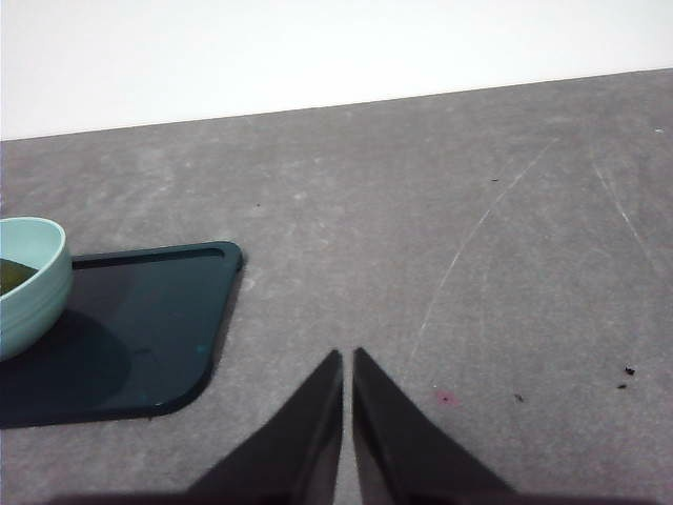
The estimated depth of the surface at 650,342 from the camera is 26 centimeters.
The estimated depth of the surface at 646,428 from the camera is 22 centimeters.
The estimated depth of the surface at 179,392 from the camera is 26 centimeters.
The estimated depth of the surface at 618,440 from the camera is 22 centimeters.
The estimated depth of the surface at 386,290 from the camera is 32 centimeters.
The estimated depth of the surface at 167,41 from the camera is 63 centimeters.
